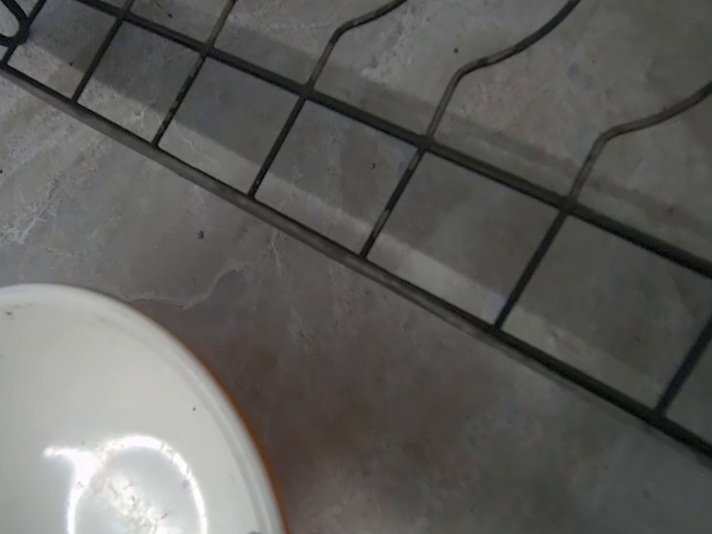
Pick the nearer of the spot at (x=93, y=47) and the spot at (x=22, y=339).

Closer: the spot at (x=22, y=339)

Under 70 millimetres from the camera, the spot at (x=248, y=268)? Answer yes or no.

No

the depth at the spot at (x=590, y=108)?

It's about 145 millimetres away.

Estimate the camera's range to the spot at (x=661, y=463).

The camera is 136 millimetres from the spot at (x=661, y=463).

So how far away from us is the spot at (x=333, y=193) in this picture?

Looks like 158 millimetres.

